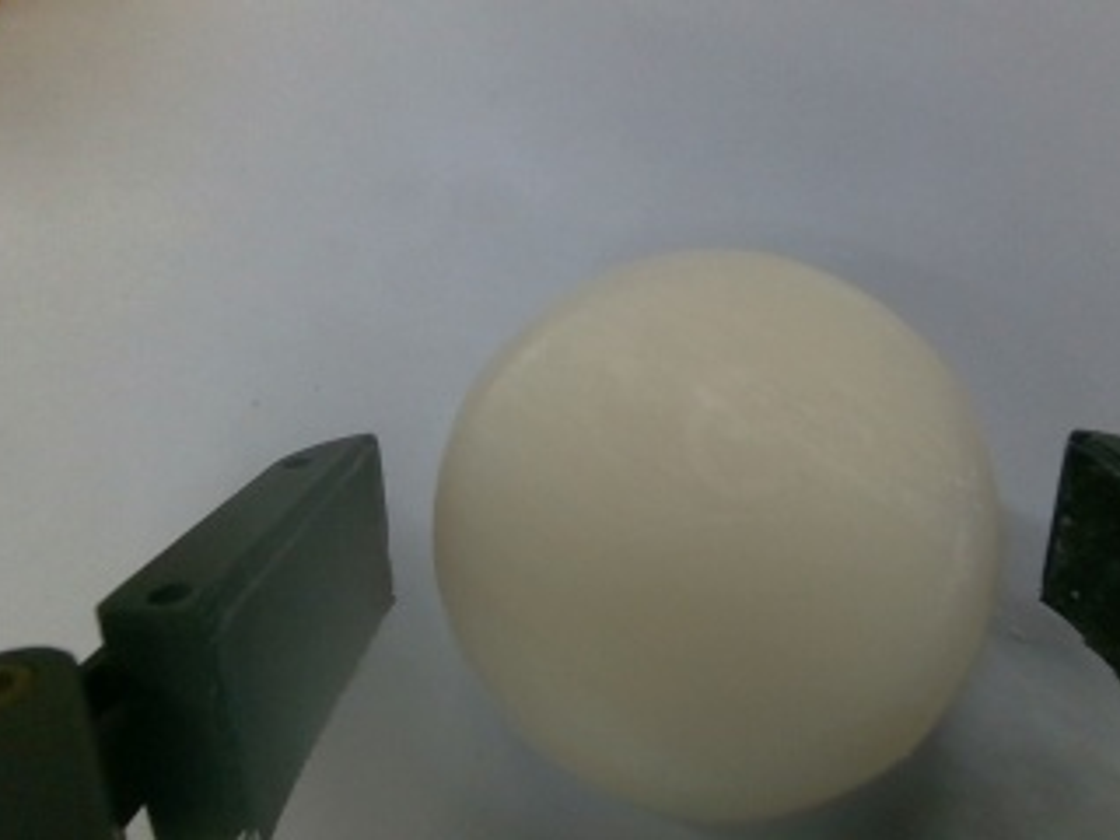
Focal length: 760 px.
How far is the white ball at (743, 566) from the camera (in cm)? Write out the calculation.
Real span ≈ 6.6 cm
Edge pixels: (568, 303), (881, 772)
Apparent span = √((881 - 568)² + (772 - 303)²) = 564 px
Distance from the camera = focal length · real span / apparent span = 760 · 6.6 / 564 = 8.9 cm
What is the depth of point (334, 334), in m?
0.131
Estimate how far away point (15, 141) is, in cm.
14.5
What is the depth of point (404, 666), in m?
0.119
